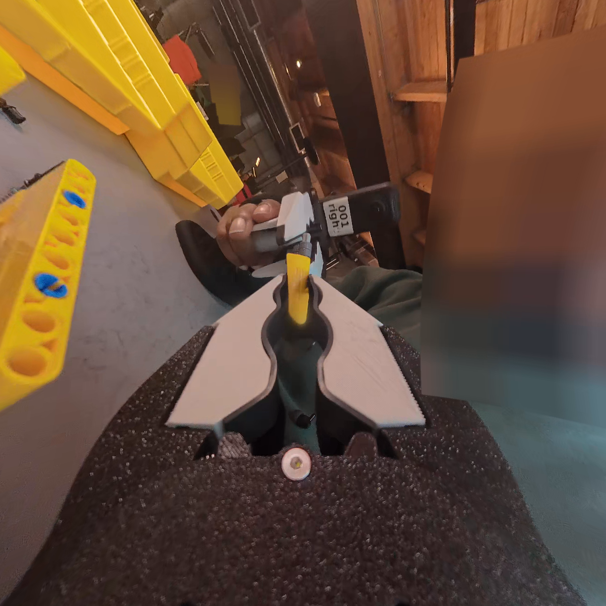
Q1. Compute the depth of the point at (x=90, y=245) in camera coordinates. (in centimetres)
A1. 17.2

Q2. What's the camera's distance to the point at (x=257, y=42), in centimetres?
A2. 460.3

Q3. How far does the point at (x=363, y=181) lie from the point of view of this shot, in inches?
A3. 166.0

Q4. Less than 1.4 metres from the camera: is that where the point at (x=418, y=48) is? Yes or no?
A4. no

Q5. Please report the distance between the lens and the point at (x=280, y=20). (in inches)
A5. 168.0

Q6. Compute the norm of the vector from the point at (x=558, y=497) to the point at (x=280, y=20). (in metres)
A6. 6.391

